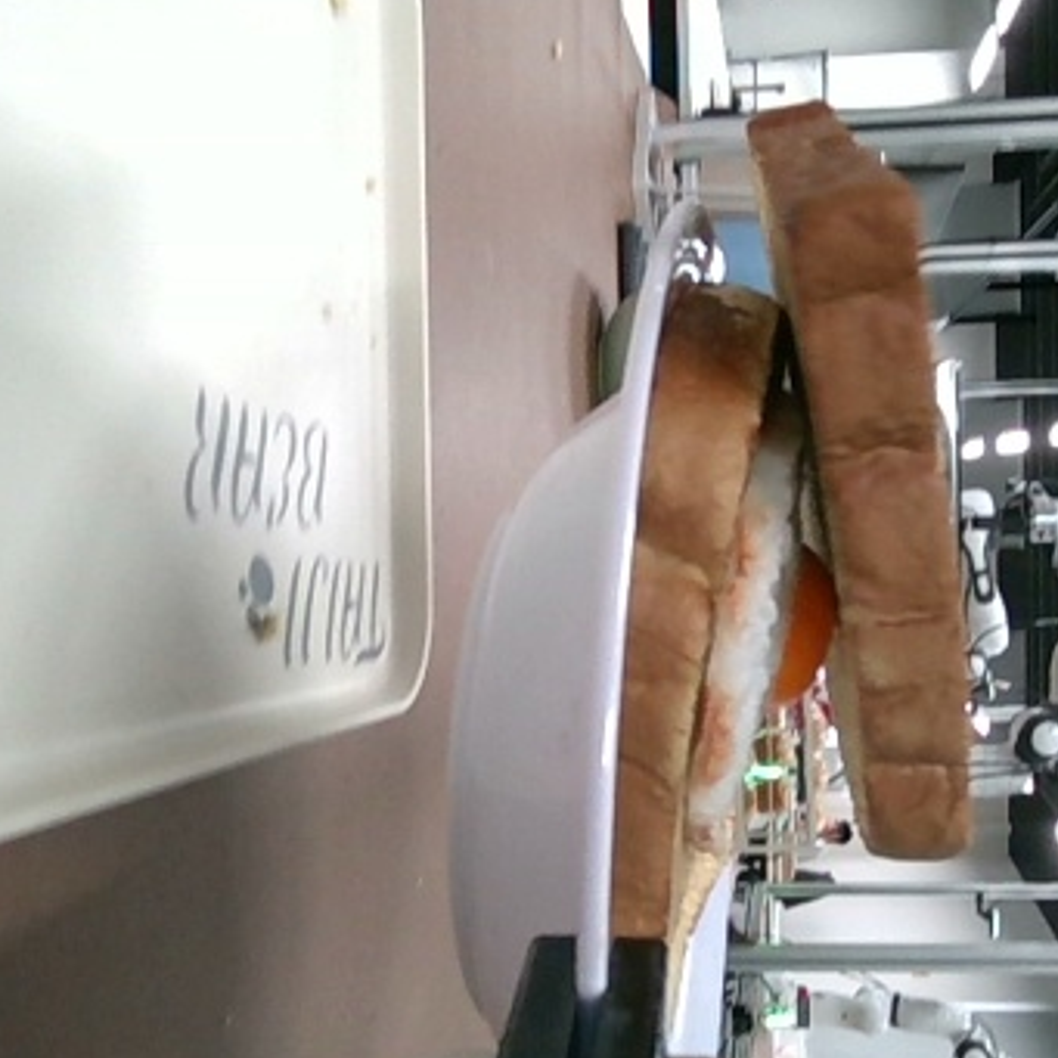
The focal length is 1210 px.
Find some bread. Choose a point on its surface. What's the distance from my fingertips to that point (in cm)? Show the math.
Where the fingertips would meet: pixel (595, 1048), depth ~ 16.4 cm
Bread: pixel (842, 221), depth ~ 17.0 cm
Forward = object depth - fingertip depth = 17.0 - 16.4 = 0.6 cm
Right of the fingertips ~ 3.5 cm
Down from the fingertips ~ -11.5 cm
Straight-line distance = sqrt(forward**2 + right**2 + down**2) = sqrt(0.6**2 + 3.5**2 + (-11.5)**2) = 12.0 cm
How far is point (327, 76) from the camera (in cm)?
35.1
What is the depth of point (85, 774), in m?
0.223
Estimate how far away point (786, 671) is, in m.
0.197
